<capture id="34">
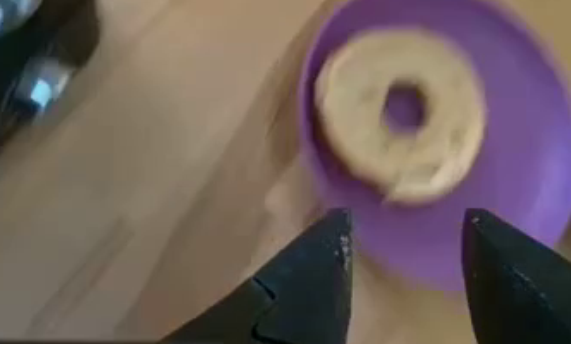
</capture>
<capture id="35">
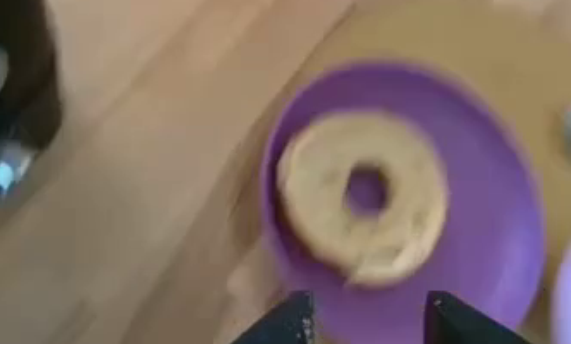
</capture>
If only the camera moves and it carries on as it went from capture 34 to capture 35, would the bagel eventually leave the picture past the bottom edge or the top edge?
the bottom edge
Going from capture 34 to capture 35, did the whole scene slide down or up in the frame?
down
